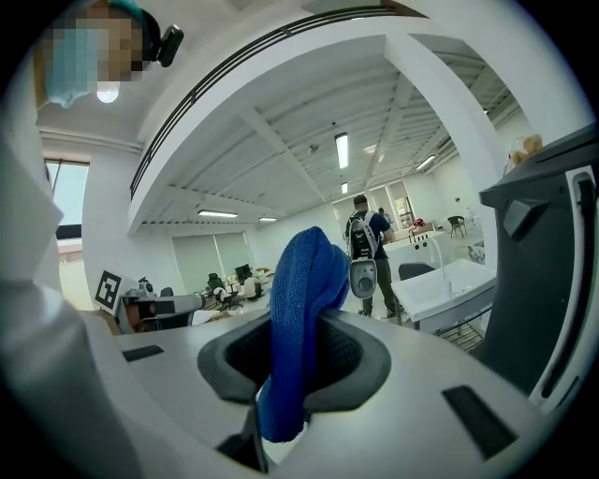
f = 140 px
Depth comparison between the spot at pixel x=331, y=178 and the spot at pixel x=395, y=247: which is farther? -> The spot at pixel x=331, y=178.
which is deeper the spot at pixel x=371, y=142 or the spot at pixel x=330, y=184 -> The spot at pixel x=330, y=184.
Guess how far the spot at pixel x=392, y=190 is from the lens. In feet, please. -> 15.1 feet.
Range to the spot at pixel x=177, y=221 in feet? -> 11.2 feet.
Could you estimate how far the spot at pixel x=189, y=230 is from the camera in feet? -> 12.8 feet.
